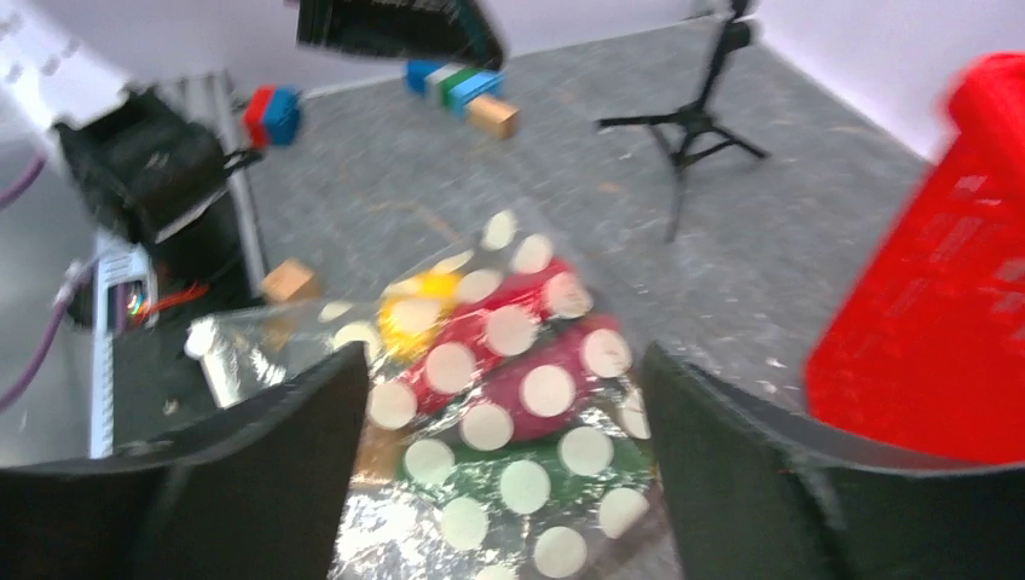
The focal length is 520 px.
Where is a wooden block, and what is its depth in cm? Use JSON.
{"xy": [492, 115], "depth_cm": 55.7}
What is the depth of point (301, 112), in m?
0.577
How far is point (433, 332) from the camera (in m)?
0.311
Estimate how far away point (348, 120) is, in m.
0.581
